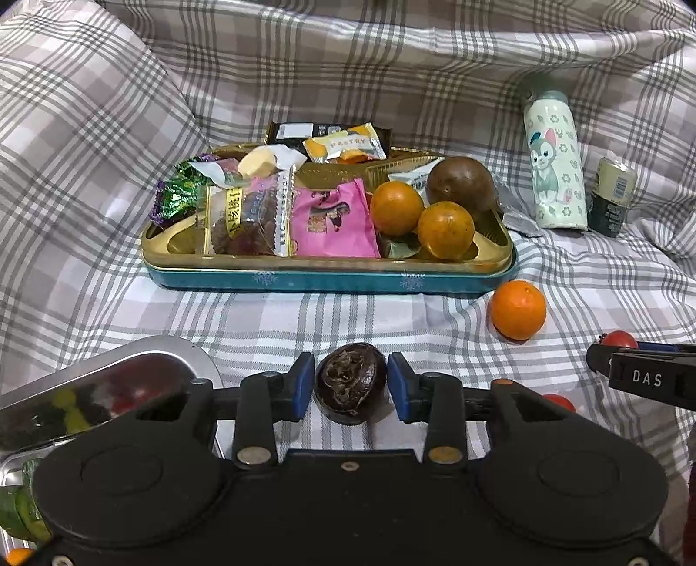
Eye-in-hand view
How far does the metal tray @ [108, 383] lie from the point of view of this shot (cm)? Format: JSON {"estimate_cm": 13.8}
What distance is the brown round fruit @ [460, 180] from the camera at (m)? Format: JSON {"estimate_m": 0.235}
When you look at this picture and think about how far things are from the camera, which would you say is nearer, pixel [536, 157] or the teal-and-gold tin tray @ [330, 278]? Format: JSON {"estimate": "teal-and-gold tin tray @ [330, 278]"}
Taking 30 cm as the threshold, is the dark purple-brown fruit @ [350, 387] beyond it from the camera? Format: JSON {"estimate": false}
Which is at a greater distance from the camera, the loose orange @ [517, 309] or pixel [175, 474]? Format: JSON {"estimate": "loose orange @ [517, 309]"}
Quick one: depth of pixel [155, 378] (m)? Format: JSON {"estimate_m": 0.147}
